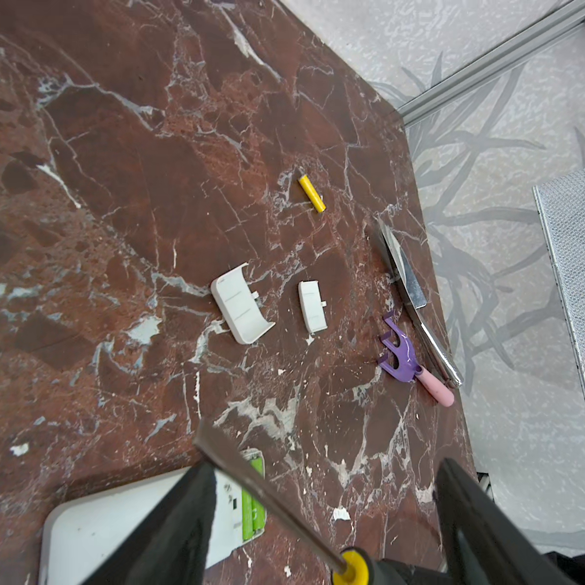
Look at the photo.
offset from gripper axis to the yellow battery at x=303, y=181 = 20 mm left, 26 mm up
the yellow battery at x=303, y=181 depth along approach from the gripper tips = 317 mm
